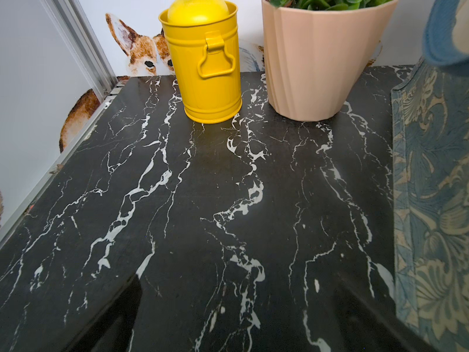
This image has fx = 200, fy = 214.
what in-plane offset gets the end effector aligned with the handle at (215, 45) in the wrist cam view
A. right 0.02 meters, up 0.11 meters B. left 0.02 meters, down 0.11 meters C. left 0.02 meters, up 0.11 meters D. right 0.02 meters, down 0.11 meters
C. left 0.02 meters, up 0.11 meters
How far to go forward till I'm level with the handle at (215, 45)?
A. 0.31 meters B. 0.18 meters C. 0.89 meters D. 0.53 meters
B. 0.18 meters
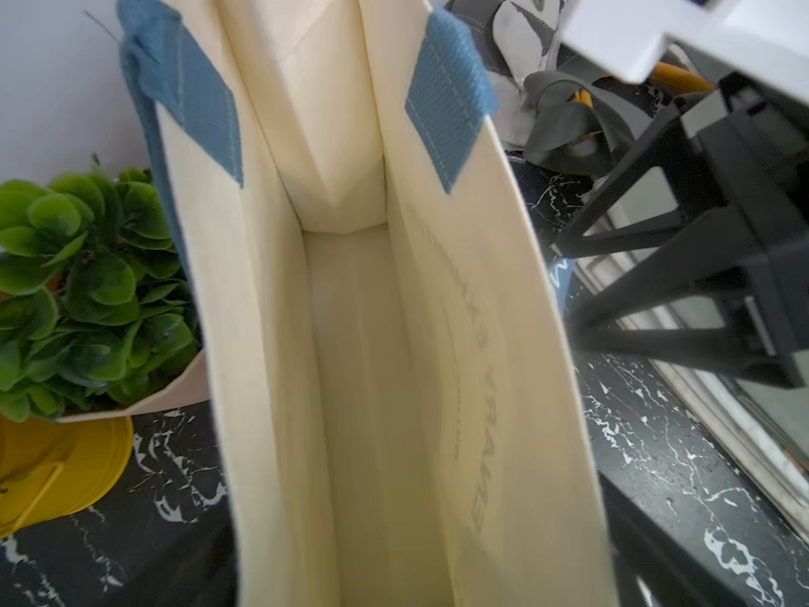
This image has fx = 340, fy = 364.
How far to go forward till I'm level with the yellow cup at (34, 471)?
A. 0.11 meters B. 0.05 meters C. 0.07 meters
C. 0.07 meters
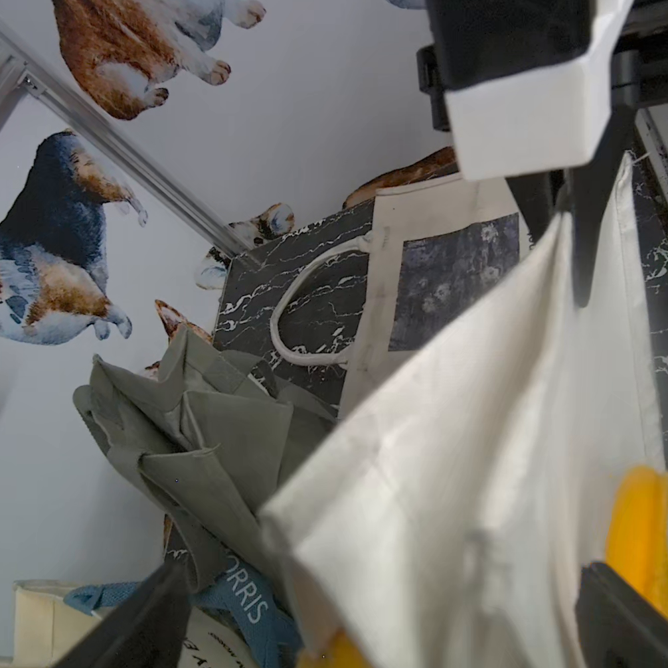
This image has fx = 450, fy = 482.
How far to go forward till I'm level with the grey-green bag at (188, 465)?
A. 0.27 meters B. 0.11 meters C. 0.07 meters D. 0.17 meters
D. 0.17 meters
